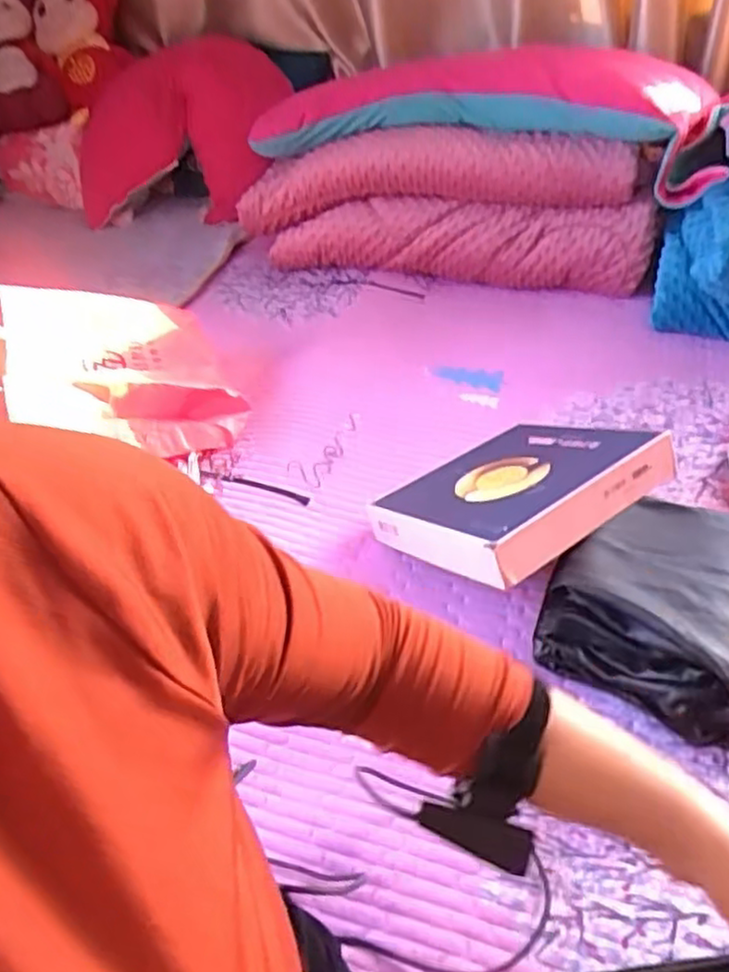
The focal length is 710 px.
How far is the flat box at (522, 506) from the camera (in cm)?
80.8
